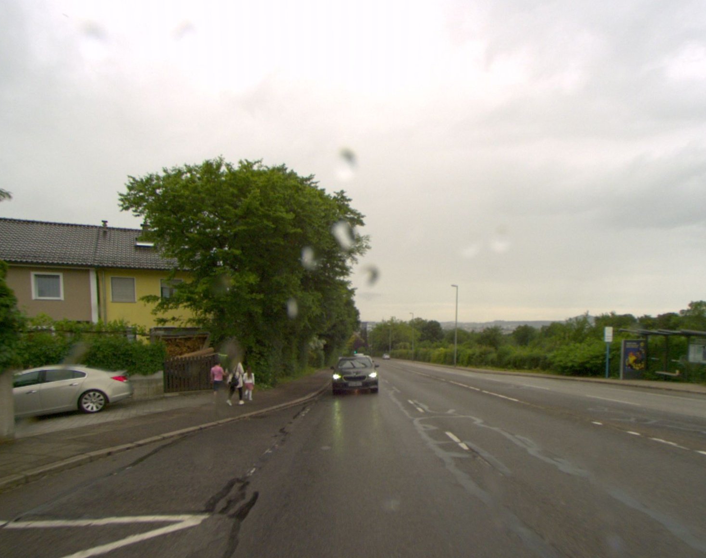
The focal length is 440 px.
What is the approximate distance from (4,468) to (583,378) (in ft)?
100

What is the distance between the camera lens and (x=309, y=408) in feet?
44.2

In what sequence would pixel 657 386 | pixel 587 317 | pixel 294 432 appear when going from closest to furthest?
pixel 294 432
pixel 657 386
pixel 587 317

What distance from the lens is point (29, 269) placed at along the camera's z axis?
22.8m

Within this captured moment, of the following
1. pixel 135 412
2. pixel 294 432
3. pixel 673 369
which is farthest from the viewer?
pixel 673 369

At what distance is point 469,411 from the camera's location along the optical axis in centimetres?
1193

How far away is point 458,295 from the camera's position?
178 ft

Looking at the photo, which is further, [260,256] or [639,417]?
[260,256]

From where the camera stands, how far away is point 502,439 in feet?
26.0

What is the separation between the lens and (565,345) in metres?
32.9

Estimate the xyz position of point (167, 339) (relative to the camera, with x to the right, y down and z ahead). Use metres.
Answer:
(-7.01, 2.34, 16.45)

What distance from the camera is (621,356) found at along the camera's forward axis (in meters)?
26.6

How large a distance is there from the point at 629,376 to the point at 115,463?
88.3 ft

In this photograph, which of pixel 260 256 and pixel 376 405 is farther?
pixel 260 256

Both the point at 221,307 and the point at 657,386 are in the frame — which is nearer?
the point at 221,307

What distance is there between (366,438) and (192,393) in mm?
9205

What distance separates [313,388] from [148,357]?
7724 mm

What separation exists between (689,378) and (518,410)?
1591 centimetres

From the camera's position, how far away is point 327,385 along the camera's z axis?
22.0m

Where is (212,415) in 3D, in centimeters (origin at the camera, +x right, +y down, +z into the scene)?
(-385, 371, 1149)

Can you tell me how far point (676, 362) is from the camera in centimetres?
2274

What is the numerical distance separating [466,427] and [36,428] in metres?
10.8

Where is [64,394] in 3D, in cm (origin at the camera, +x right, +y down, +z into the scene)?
(-773, 309, 1141)
